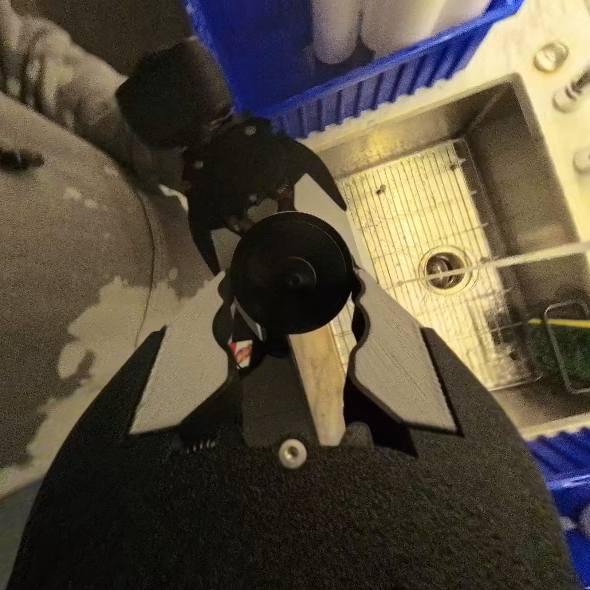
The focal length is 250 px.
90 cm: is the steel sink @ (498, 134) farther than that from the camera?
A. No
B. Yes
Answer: A.
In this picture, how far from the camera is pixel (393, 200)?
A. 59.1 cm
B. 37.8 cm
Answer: A.
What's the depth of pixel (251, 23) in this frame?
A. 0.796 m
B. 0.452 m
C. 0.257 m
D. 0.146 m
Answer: B.
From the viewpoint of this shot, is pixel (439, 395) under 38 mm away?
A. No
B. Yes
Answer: A.
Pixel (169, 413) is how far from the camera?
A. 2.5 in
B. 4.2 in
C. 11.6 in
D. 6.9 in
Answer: A.
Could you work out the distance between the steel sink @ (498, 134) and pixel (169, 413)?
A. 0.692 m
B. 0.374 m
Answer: A.
